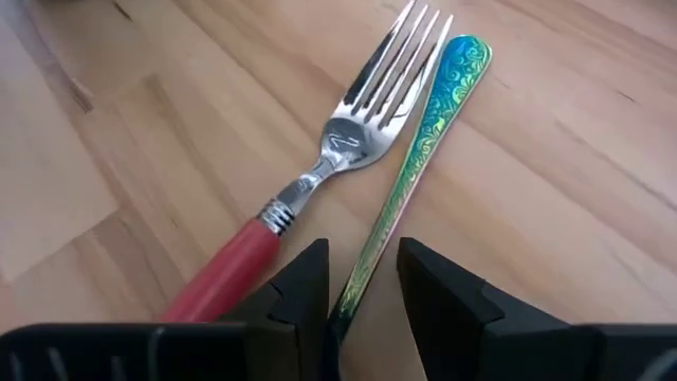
* **the iridescent blue-green utensil seen at <416, 159> observed depth:** 12.5 cm.
* **the worktop seen at <550, 212> camera range:** 11.7 cm.
* **nearest pick (the spot at pixel <386, 132>, the spot at pixel <101, 16>):** The spot at pixel <386, 132>.
* **camera depth of the spot at pixel <268, 68>:** 15.2 cm.
* **depth of the spot at pixel <416, 69>:** 14.7 cm.
* **3D dist the iridescent blue-green utensil seen at <416, 159> to the worktop seen at <550, 212>:** 4.9 cm.
* **measured depth of the spot at pixel <655, 80>:** 13.9 cm.
* **the spot at pixel <533, 49> → the spot at pixel <386, 132> length:** 8.0 cm.
